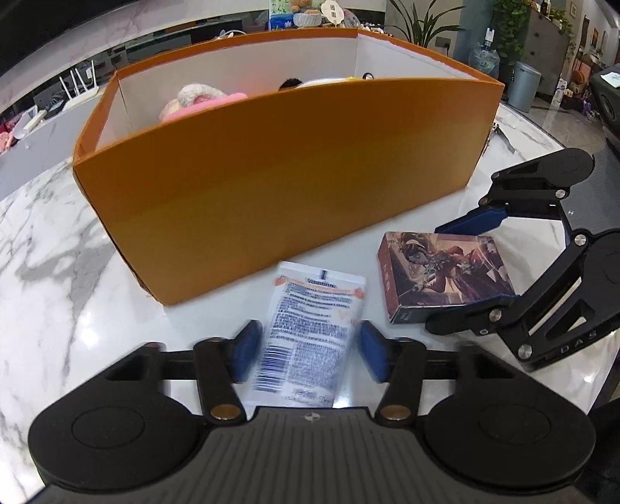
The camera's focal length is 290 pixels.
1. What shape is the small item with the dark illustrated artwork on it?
It is a rectangular box.
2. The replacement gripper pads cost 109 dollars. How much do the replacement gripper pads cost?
The replacement gripper pads cost 109 dollars.
3. What distance separates the spot at pixel (x=323, y=261) from the camera?
0.203 m.
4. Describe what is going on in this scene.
A black gripper is reaching toward a small white packet with printed text and a barcode on a white marbled table. A second black gripper on the right is at a small illustrated box, and a large orange-brown box with a few soft-looking items inside stands behind them. Plants and other household things can be seen in the background.
5. which one is more distant the spot at pixel (x=193, y=102) or the spot at pixel (x=79, y=335)
The spot at pixel (x=193, y=102).
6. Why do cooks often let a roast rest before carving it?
Resting helps the meat keep more of its juices when it is cut.
7. Is it the orange box at (x=279, y=186) or the spot at pixel (x=231, y=349) that's farther from the camera?
The orange box at (x=279, y=186).
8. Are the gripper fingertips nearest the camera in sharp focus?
No, they look blurry.
